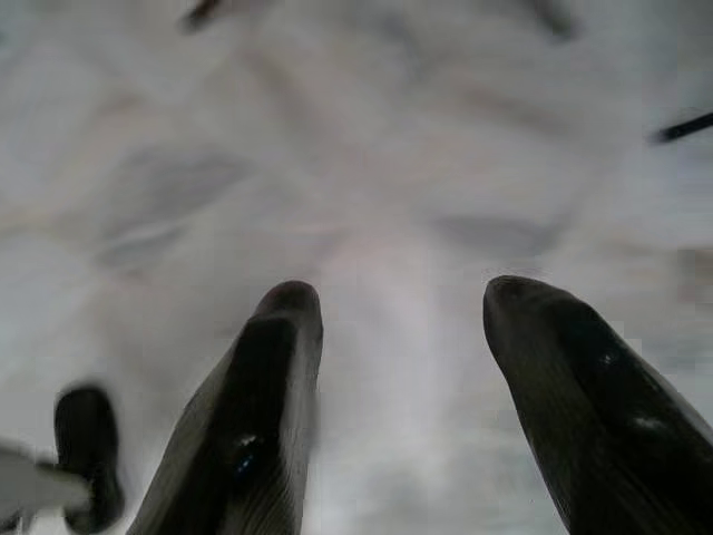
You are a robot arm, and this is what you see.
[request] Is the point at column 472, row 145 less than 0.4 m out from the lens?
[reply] No
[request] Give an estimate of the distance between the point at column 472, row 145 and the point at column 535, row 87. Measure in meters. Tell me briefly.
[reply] approx 0.156 m
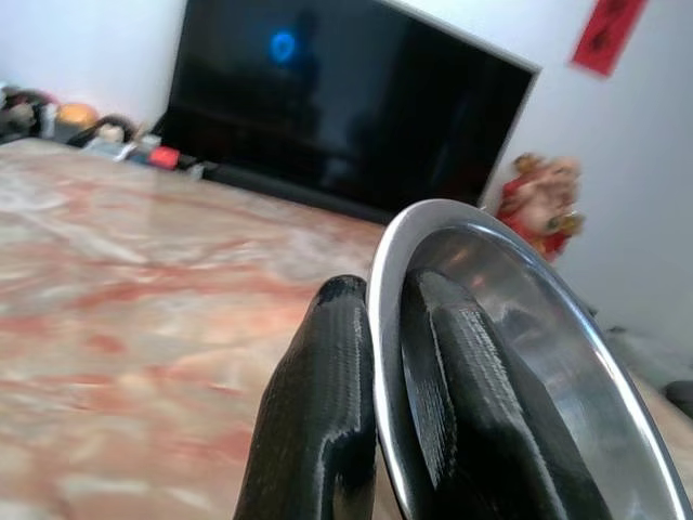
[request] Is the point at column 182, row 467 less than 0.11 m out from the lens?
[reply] No
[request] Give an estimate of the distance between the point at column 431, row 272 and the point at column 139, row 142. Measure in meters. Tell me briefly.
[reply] approx 1.188 m
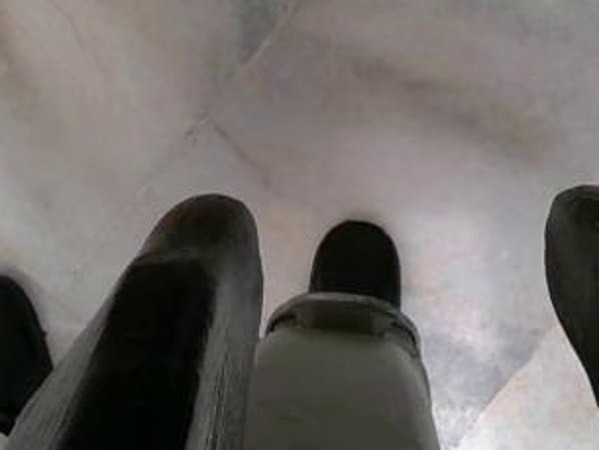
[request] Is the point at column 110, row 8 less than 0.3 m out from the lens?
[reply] No
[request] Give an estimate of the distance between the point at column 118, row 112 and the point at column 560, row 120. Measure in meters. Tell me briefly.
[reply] approx 0.352 m
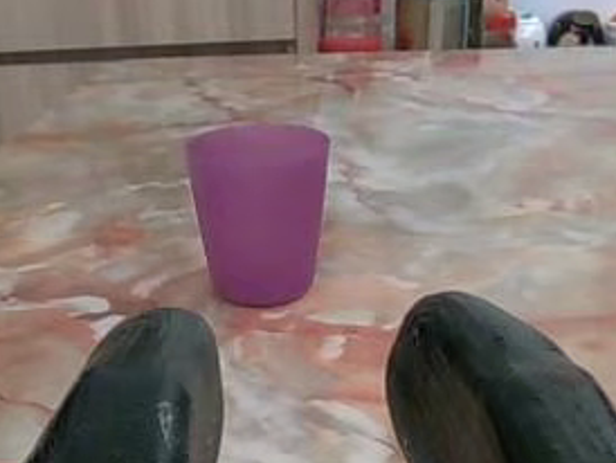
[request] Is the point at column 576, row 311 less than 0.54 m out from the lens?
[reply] Yes
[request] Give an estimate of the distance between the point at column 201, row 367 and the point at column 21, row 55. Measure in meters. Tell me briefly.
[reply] approx 1.210 m
